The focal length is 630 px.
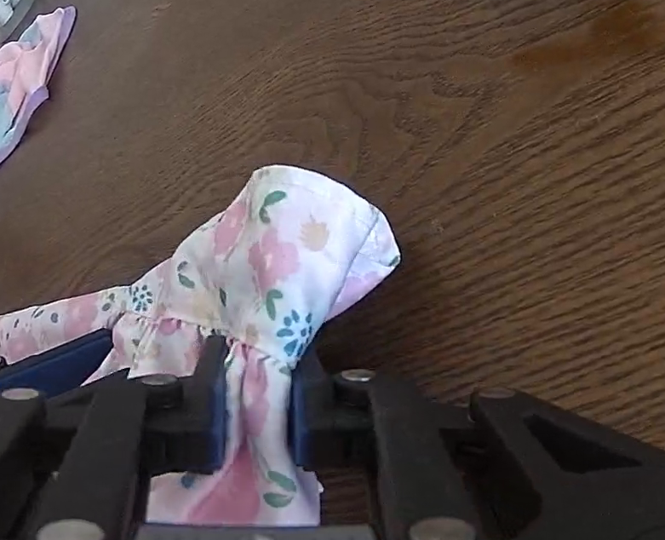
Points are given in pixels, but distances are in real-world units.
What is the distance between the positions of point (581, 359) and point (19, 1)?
82.0cm

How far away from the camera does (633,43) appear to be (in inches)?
5.77

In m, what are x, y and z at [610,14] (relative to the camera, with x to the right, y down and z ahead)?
(0.079, -0.068, 0.154)

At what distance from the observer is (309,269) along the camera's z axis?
0.399 ft

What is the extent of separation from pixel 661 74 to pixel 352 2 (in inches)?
5.27

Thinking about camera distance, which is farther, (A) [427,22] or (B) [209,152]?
(B) [209,152]

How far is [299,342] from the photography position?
119 millimetres

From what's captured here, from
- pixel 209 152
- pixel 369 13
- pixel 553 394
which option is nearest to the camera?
pixel 553 394

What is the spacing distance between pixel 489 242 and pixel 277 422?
0.072 m

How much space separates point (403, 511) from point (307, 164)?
159 millimetres

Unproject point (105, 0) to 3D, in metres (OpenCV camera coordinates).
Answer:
(-0.185, -0.220, 0.465)

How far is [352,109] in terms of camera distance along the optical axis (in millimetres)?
208

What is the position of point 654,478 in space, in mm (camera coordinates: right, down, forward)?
(39, 26, 66)

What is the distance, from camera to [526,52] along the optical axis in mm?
169

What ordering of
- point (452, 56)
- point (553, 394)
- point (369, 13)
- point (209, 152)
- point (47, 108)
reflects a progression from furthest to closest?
point (47, 108), point (209, 152), point (369, 13), point (452, 56), point (553, 394)

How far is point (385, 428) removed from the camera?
0.283ft

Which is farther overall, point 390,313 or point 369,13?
point 369,13

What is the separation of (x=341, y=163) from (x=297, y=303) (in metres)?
0.091

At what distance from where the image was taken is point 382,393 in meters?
0.099

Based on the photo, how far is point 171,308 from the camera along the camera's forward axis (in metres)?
0.162

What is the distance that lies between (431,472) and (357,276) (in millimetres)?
63

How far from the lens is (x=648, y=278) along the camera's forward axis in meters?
0.125
